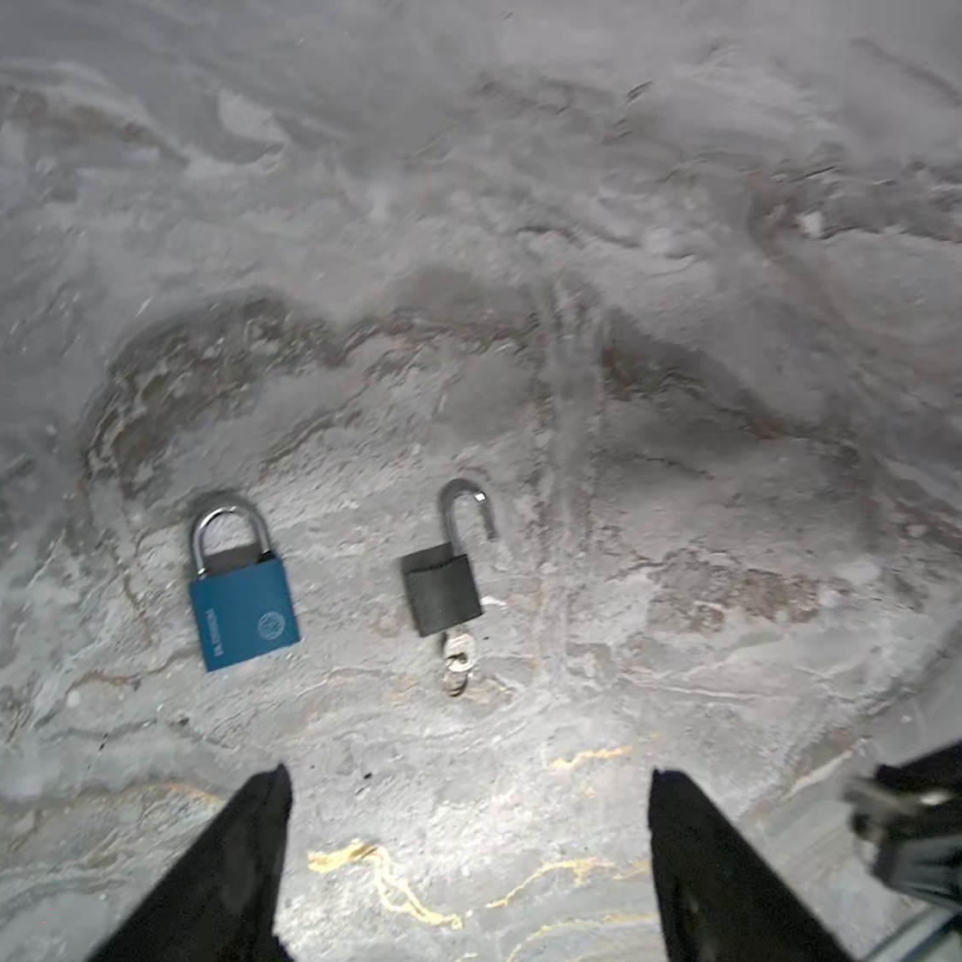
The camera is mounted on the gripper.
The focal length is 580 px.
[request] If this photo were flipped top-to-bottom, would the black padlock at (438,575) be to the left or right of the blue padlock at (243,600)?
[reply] right
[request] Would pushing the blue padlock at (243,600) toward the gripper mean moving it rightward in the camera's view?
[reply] yes
